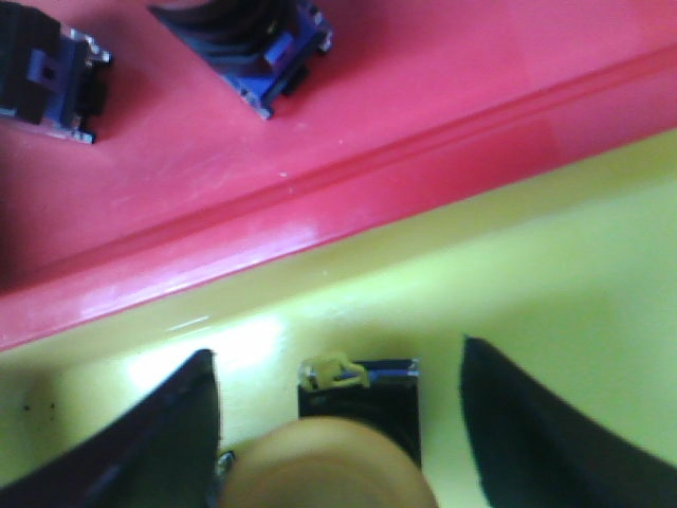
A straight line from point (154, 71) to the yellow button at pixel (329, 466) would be 13.4 centimetres long.
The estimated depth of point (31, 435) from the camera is 17.0 centimetres.
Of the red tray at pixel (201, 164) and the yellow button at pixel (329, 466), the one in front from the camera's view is the yellow button.
